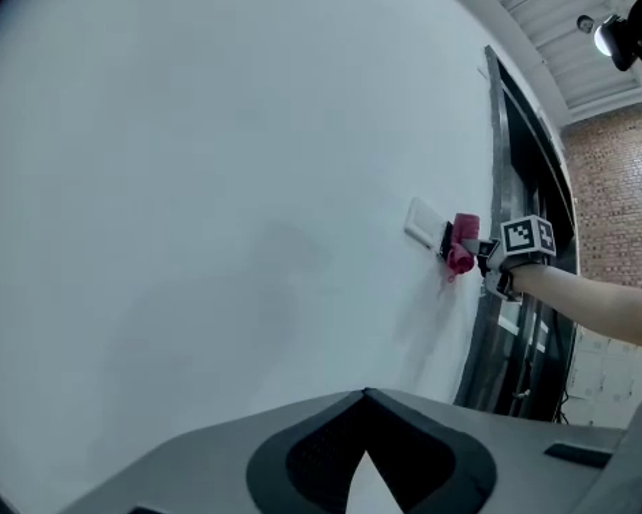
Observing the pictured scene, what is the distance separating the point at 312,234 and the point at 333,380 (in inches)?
9.30

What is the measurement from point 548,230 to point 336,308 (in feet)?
1.305

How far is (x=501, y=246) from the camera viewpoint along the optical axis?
284 millimetres

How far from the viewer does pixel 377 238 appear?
0.360 m

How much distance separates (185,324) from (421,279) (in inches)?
16.09

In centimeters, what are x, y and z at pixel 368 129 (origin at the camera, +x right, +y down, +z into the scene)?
(8.6, -26.5, 38.5)

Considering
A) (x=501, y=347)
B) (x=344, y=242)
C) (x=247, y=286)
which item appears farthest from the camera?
(x=501, y=347)

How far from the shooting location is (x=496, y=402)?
73.3cm

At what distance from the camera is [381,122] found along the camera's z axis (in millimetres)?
399

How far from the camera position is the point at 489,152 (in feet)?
1.866

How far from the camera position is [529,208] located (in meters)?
1.047

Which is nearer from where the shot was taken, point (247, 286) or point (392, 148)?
point (247, 286)

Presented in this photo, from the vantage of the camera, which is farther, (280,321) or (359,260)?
(359,260)

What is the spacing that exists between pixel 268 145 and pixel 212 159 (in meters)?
0.088

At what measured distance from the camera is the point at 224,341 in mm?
264

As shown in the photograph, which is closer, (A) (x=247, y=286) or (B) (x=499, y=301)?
(A) (x=247, y=286)

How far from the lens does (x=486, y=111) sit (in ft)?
2.075

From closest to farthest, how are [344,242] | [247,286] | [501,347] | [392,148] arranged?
[247,286]
[344,242]
[392,148]
[501,347]

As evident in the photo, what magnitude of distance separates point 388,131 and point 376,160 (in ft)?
0.309

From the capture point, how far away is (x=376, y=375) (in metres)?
0.321

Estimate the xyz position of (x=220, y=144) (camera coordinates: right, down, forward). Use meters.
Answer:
(-0.157, -0.171, 0.295)

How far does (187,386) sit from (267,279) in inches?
7.39

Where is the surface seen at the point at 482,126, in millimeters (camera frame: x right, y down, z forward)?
(597, -538, 584)
